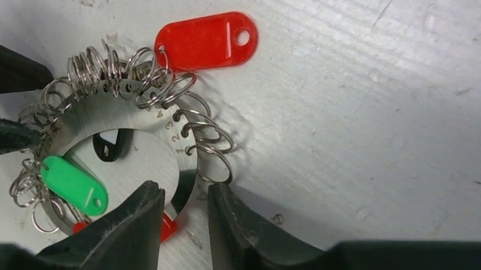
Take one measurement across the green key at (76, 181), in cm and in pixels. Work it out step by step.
Actual size ≈ 2.1 cm
Edge pixels: (64, 199), (84, 171)
Size in the image = √((84 − 64)² + (199 − 171)²) = 34 px
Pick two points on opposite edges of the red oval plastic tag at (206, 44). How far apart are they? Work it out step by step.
Actual size ≈ 2.2 cm
Edge pixels: (203, 17), (209, 68)
Size in the image = √((209 − 203)² + (68 − 17)²) = 51 px
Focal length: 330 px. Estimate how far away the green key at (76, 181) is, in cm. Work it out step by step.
Depth = focal length × actual size / size in the image = 330 × 2.1 / 34 = 20.4 cm
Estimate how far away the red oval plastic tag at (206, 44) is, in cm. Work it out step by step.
Depth = focal length × actual size / size in the image = 330 × 2.2 / 51 = 14.2 cm
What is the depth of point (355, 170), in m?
0.122
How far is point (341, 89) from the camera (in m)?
0.121
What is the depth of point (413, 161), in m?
0.112
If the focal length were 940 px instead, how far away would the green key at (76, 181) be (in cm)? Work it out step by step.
Depth = focal length × actual size / size in the image = 940 × 2.1 / 34 = 58.1 cm
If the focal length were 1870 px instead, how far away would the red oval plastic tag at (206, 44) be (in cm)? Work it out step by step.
Depth = focal length × actual size / size in the image = 1870 × 2.2 / 51 = 80.7 cm
